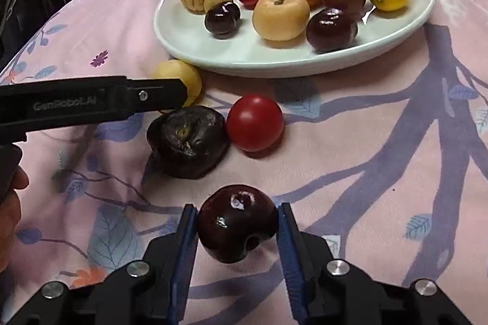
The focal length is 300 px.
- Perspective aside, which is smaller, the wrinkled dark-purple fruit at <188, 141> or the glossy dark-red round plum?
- the glossy dark-red round plum
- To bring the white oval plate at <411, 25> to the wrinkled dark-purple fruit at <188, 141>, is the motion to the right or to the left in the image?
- left
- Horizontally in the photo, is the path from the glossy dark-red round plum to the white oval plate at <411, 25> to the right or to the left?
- right
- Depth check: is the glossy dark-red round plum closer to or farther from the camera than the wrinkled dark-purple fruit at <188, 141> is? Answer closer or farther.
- closer
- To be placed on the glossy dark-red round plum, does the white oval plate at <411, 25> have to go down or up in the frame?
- down
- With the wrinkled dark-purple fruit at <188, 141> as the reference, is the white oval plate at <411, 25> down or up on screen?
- up
